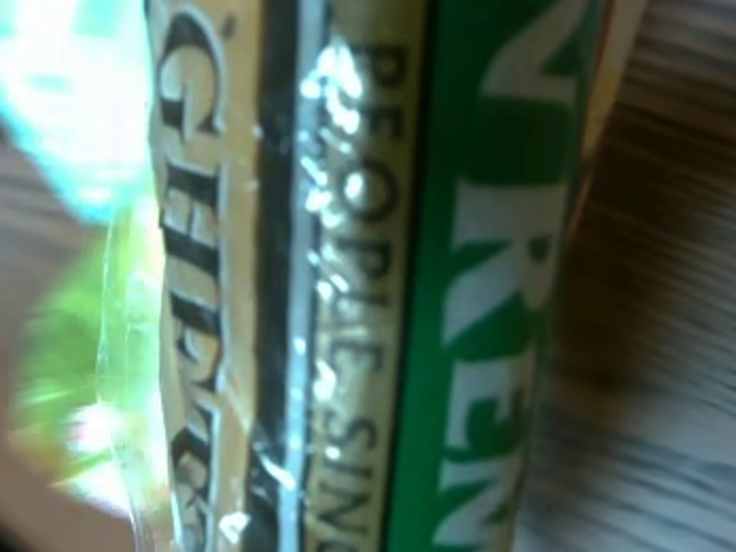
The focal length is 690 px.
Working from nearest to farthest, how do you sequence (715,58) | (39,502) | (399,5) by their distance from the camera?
(399,5)
(715,58)
(39,502)

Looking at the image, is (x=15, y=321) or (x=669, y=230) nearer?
(x=669, y=230)

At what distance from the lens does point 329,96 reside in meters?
0.047

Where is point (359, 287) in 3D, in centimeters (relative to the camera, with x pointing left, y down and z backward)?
(0.1, 0.1, -4.9)

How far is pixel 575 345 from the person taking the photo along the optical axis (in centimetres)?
15.4

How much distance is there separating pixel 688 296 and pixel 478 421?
10.3cm

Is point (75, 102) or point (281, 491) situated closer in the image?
point (281, 491)

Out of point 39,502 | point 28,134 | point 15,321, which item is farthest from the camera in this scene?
point 39,502

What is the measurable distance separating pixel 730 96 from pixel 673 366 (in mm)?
54

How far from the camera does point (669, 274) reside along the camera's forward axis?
0.140 metres

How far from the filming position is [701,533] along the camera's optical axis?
151 millimetres

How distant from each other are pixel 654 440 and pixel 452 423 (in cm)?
11.6

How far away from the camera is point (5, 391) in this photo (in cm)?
28.0

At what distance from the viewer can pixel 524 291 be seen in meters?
0.052

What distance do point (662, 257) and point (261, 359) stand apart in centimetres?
11.0

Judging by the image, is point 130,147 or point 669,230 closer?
point 669,230

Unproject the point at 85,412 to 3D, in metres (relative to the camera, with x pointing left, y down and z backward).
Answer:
(0.075, 0.036, -0.179)

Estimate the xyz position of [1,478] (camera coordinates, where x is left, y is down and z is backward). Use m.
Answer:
(0.166, 0.091, -0.302)

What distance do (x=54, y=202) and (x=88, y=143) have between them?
6.4 centimetres

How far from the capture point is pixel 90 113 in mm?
173

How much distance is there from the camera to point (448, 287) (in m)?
0.049

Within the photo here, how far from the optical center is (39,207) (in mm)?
235
